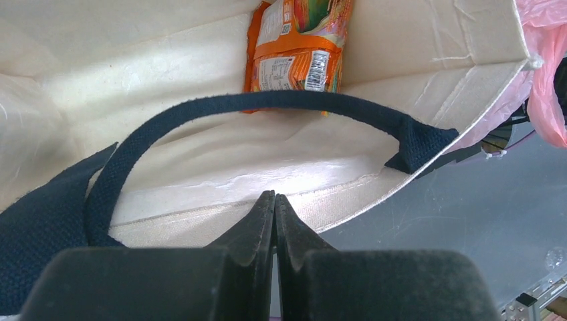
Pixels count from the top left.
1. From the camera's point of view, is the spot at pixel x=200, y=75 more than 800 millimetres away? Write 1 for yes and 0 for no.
0
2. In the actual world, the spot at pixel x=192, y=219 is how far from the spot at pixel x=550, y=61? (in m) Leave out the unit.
0.31
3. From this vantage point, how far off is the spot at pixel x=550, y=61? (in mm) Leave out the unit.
241
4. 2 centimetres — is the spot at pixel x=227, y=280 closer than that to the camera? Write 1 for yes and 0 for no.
0
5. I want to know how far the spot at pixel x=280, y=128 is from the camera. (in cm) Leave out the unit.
26
